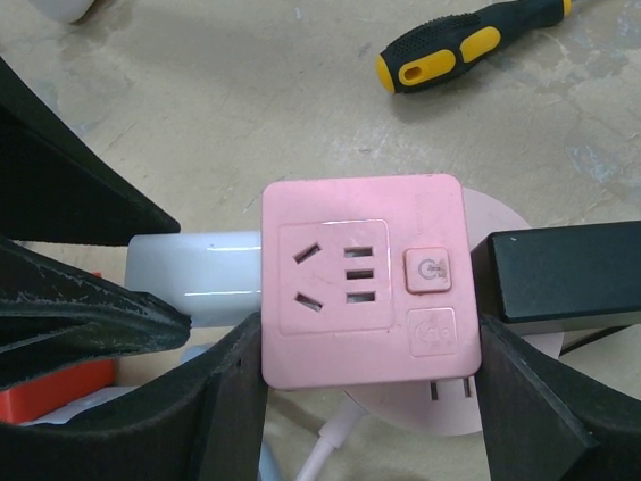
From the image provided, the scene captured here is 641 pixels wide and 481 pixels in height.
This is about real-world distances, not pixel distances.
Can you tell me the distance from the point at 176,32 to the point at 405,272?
0.267m

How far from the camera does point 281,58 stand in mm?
297

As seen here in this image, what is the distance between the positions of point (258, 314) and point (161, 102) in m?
0.216

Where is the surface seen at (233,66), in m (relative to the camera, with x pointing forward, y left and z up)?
(0.307, 0.052, 0.105)

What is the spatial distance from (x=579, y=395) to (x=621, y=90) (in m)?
0.205

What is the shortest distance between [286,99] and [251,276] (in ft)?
0.538

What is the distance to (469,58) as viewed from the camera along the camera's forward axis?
0.236m

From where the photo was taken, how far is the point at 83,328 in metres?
0.129

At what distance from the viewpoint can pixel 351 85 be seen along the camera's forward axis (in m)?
0.276

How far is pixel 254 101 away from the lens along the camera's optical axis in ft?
0.966

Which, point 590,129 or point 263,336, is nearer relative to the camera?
point 263,336

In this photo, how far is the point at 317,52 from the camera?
11.40 inches

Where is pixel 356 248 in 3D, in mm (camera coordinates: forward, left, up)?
(137, -10, -2)

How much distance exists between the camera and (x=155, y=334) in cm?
14.7

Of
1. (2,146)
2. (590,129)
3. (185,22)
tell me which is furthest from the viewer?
(185,22)

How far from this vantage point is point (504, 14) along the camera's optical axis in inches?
9.20

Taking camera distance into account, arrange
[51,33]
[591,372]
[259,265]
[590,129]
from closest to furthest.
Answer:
[259,265], [591,372], [590,129], [51,33]

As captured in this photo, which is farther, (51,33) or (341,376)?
(51,33)

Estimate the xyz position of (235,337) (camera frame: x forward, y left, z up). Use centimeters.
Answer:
(12.5, 2.0, -2.4)

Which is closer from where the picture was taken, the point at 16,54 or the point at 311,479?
the point at 311,479

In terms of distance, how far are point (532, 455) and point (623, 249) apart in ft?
0.290

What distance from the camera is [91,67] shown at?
0.344 meters

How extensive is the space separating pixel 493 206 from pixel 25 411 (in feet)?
0.701
